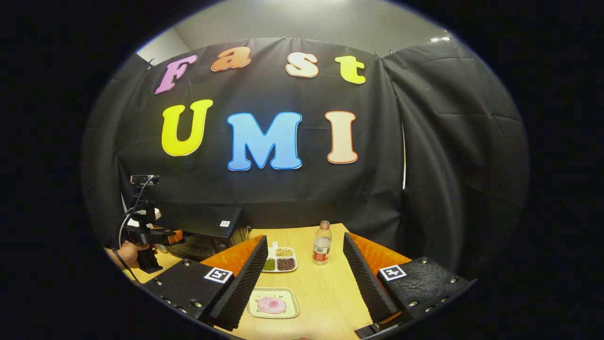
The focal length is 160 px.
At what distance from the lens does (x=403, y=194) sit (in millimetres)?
758

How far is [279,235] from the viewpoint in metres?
0.676

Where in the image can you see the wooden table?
(325,293)

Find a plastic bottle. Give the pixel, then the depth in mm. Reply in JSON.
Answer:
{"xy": [322, 248], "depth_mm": 440}

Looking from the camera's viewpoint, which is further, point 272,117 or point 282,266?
point 272,117

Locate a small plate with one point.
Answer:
(257, 311)

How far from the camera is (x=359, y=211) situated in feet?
2.613

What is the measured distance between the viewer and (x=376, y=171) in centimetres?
77.2

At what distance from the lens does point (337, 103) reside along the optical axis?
690 mm

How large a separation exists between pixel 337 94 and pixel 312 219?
0.765 meters

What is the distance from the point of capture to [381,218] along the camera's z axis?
787 mm

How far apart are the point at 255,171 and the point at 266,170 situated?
0.173 ft

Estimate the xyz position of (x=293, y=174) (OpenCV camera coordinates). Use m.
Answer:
(-0.045, 0.005, 0.705)

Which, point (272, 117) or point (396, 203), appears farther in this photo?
point (396, 203)

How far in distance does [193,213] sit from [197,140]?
1.222 feet

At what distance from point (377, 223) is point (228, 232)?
800mm

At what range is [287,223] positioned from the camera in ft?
2.434

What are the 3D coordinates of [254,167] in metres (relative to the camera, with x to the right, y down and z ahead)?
(-0.220, -0.032, 0.662)

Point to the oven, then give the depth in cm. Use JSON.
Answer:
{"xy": [207, 228], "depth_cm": 38.7}

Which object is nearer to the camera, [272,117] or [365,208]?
[272,117]

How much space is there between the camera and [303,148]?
2.276 ft
